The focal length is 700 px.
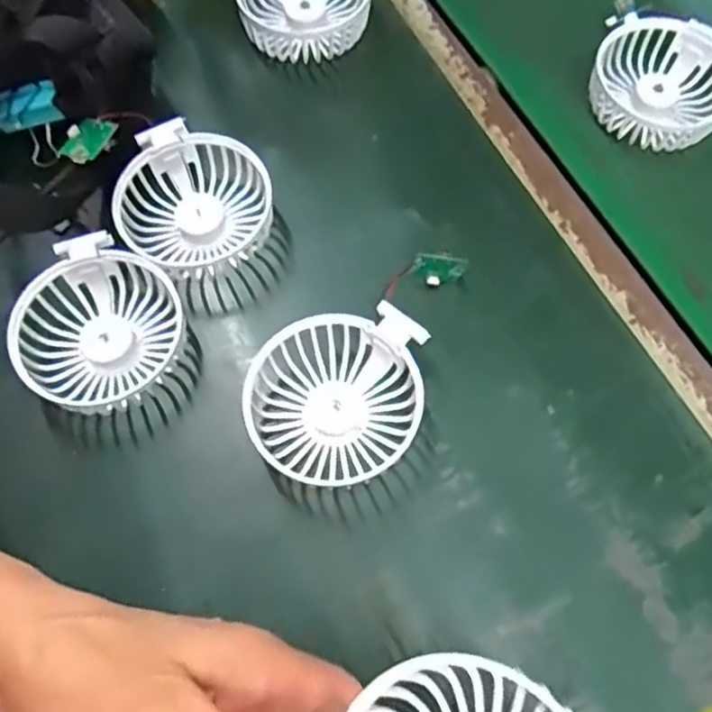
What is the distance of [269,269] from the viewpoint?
16.70 inches

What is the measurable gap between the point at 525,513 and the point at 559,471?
29 millimetres

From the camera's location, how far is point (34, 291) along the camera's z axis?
374 millimetres

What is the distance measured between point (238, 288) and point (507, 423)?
178 millimetres

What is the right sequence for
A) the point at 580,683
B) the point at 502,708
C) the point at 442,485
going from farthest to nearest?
1. the point at 442,485
2. the point at 580,683
3. the point at 502,708

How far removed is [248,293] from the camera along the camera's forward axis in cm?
42.8

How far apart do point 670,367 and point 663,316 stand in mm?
33

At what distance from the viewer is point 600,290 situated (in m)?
0.403

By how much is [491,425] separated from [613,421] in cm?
6.4

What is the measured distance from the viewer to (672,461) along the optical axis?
0.363m

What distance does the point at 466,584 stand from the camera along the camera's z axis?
1.125 feet

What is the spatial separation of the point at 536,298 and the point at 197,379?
0.203 m

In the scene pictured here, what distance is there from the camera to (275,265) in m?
0.424

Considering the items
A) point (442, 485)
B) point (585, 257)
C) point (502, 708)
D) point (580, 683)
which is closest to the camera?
point (502, 708)

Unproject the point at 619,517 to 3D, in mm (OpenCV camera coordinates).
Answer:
(134, 82, 353)

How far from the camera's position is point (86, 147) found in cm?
36.9

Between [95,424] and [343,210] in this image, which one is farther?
[343,210]

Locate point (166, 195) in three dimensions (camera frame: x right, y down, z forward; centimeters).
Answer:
(-11.8, -10.0, 43.4)

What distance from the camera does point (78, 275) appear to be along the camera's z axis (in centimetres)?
39.0

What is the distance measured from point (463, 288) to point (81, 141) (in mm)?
225

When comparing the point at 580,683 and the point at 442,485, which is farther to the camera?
the point at 442,485

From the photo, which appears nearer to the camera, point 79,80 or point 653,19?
point 79,80

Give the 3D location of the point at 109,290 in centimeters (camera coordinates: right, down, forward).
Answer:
(-14.4, -3.8, 40.6)
